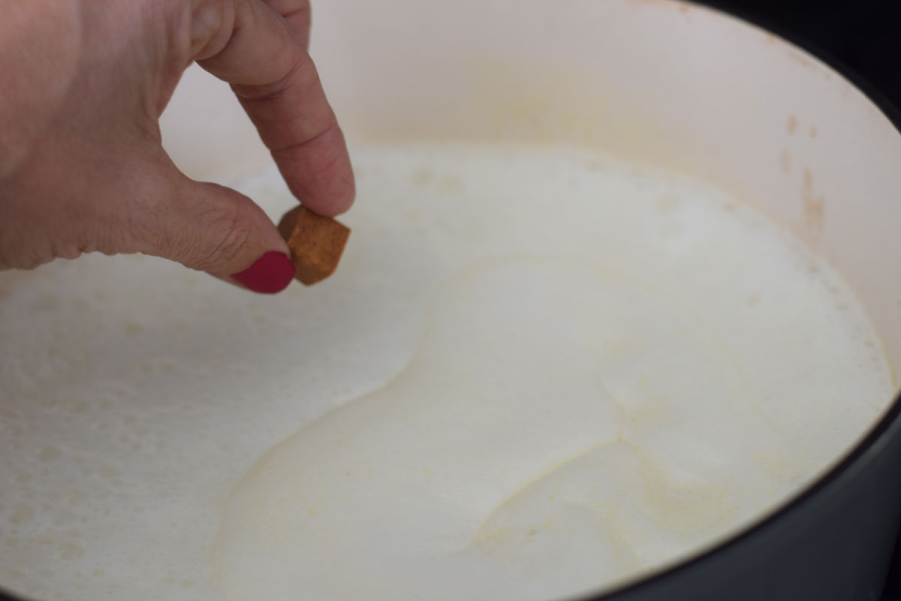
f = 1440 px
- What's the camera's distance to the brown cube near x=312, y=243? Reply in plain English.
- Its depth is about 35.5 cm.
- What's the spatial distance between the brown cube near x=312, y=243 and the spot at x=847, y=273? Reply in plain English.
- Somewhere around 13.5 cm.
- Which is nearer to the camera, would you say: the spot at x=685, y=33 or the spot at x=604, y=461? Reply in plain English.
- The spot at x=604, y=461, it seems.
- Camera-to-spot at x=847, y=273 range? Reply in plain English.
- Its depth is about 36.6 cm.
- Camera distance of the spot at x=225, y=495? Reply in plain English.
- It's 32.7 cm away.
